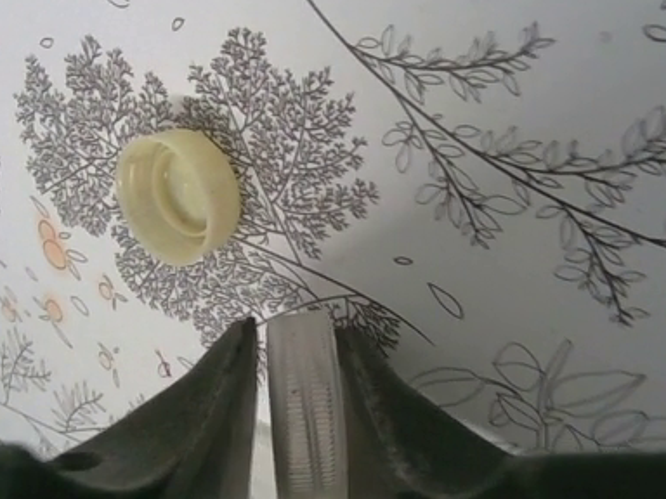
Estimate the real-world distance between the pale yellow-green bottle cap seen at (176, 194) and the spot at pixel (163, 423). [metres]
0.086
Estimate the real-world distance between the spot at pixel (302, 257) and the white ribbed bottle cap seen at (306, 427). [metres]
0.037
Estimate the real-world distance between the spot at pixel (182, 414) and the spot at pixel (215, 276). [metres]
0.079
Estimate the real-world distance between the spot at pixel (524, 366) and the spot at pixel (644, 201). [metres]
0.038
